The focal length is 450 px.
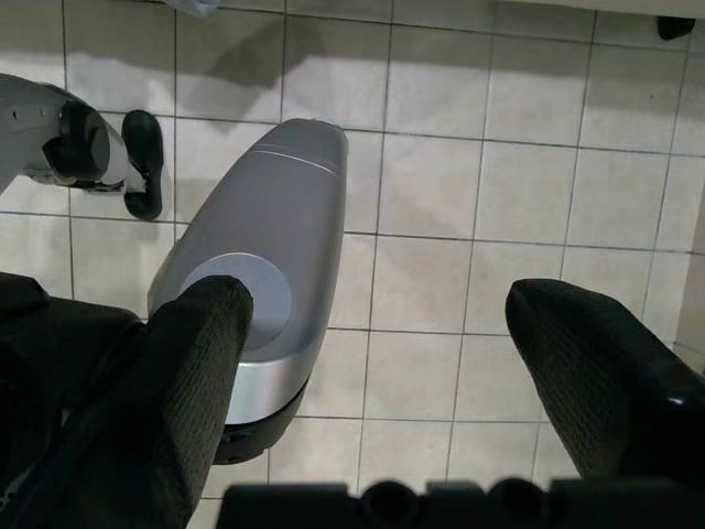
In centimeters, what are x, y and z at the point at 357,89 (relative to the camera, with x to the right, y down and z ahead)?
(0.5, -27.6, 70.8)

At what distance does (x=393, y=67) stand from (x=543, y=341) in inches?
27.53

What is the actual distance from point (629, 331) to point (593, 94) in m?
0.821

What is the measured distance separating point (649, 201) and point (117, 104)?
0.902m

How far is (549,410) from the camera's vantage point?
0.088 meters

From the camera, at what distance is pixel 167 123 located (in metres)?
0.689

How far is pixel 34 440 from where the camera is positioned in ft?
0.579

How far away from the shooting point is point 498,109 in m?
0.737

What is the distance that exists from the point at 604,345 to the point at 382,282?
2.317ft

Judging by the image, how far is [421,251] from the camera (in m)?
0.769

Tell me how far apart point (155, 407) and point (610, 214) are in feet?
2.860

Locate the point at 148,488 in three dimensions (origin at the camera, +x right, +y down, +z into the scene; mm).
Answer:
(-29, 31, 62)

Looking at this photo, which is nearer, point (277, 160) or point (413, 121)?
point (277, 160)

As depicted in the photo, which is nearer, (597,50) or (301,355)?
(301,355)

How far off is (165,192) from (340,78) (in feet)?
1.090

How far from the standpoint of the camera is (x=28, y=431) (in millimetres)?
175

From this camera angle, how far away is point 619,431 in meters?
0.065

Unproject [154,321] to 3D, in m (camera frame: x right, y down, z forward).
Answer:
(-0.035, 0.010, 0.077)

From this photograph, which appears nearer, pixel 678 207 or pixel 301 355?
pixel 301 355

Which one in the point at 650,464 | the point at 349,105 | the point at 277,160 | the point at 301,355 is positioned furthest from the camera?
the point at 349,105

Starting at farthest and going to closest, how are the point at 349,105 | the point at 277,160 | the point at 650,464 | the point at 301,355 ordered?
1. the point at 349,105
2. the point at 277,160
3. the point at 301,355
4. the point at 650,464

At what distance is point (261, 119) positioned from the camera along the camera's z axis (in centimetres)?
70.0

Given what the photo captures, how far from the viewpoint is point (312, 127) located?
1.110 ft
